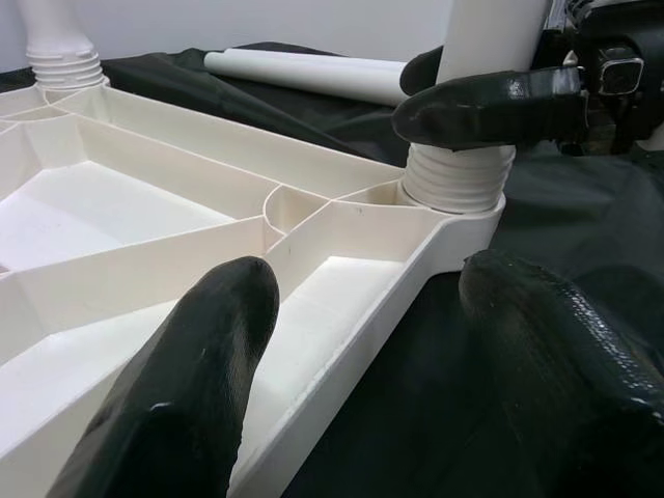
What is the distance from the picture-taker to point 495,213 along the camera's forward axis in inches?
7.98

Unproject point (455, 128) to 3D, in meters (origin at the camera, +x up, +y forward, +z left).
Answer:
(0.045, 0.158, -0.045)

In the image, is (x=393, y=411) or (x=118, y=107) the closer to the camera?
(x=393, y=411)

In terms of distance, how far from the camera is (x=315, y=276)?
19.9 centimetres

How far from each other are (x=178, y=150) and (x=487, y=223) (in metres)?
0.179

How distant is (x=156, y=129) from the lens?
30.6cm

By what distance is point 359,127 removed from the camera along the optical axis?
383 millimetres

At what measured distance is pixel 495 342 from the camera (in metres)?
0.083

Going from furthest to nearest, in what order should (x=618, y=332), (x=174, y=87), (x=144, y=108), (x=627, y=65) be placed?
(x=174, y=87)
(x=144, y=108)
(x=627, y=65)
(x=618, y=332)

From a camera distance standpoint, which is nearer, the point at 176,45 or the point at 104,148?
the point at 104,148

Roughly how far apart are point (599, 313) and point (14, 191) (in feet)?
1.048

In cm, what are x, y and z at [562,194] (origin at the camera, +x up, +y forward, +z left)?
(3.9, 30.3, -16.4)

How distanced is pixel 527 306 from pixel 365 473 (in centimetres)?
8.7

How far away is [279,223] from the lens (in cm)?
22.0

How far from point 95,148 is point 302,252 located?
19.4 cm

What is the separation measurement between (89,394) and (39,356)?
51 mm

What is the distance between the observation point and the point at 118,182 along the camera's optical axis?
0.901 feet

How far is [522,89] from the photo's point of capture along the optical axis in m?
0.152

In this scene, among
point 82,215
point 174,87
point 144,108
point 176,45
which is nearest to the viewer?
point 82,215

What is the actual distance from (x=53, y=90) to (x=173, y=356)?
13.88 inches

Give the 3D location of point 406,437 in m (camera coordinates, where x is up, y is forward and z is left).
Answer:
(-0.064, 0.141, -0.023)

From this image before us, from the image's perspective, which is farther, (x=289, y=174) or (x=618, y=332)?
(x=289, y=174)

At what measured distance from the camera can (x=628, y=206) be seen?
0.959ft
